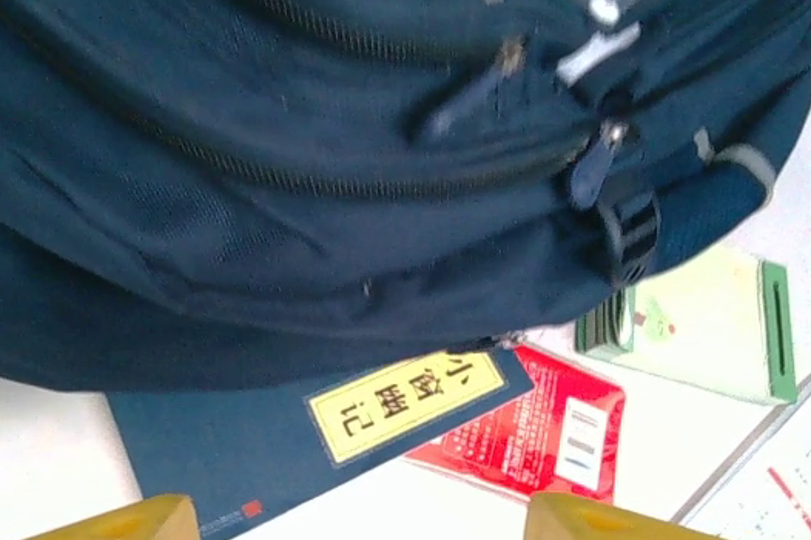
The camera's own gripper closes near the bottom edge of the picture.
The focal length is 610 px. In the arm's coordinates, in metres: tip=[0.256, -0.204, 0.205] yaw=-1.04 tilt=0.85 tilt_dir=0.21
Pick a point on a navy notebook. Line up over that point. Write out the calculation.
Navy notebook: pixel (319, 431)
Spot straight below the gripper: (222, 519)
Offset right in the image ~ 0.040 m
Offset up in the image ~ 0.037 m
Image right, in the arm's axes = (cos(yaw), sin(yaw)) = (cos(-1.04), sin(-1.04)) = (0.506, -0.862)
Image up, in the arm's axes = (-sin(yaw), cos(yaw)) = (0.862, 0.506)
Move = offset right * image right + offset up * image up = 0.040 * (0.506, -0.862) + 0.037 * (0.862, 0.506) = (0.052, -0.016) m
Goal = tip + move = (0.256, -0.204) + (0.052, -0.016) = (0.308, -0.220) m
Distance to move = sqrt(0.052**2 + (-0.016)**2) = 0.054 m
Already lined up (within 0.02 m)? 0.054 >= 0.02, so no
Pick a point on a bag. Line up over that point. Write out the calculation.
Bag: pixel (244, 130)
Spot straight below the gripper: (222, 519)
Offset right in the image ~ -0.019 m (as if seen from straight overhead; perspective puts the point's pixel right of the landing spot)
Offset up in the image ~ 0.082 m
Image right, in the arm's axes = (cos(yaw), sin(yaw)) = (cos(-1.04), sin(-1.04)) = (0.506, -0.862)
Image up, in the arm's axes = (-sin(yaw), cos(yaw)) = (0.862, 0.506)
Move = offset right * image right + offset up * image up = -0.019 * (0.506, -0.862) + 0.082 * (0.862, 0.506) = (0.061, 0.058) m
Goal = tip + move = (0.256, -0.204) + (0.061, 0.058) = (0.317, -0.146) m
Distance to move = sqrt(0.061**2 + 0.058**2) = 0.084 m
Already lined up (within 0.02 m)? 0.084 >= 0.02, so no
